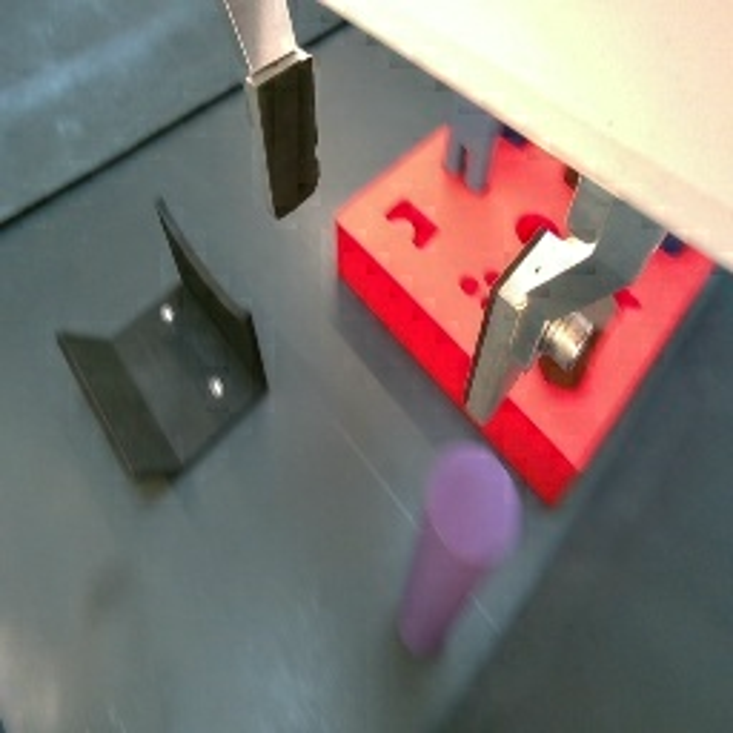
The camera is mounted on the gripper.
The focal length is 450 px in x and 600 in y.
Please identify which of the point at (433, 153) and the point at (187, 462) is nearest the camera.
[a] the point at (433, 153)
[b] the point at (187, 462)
b

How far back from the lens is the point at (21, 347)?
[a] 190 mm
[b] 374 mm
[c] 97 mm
b

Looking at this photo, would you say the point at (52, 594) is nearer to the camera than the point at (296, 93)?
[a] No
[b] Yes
a

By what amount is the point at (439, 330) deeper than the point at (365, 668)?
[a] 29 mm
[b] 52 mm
b

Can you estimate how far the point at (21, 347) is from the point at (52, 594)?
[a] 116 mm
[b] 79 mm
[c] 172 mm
c

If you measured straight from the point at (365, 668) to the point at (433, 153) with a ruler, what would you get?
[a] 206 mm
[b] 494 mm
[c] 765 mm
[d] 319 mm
d

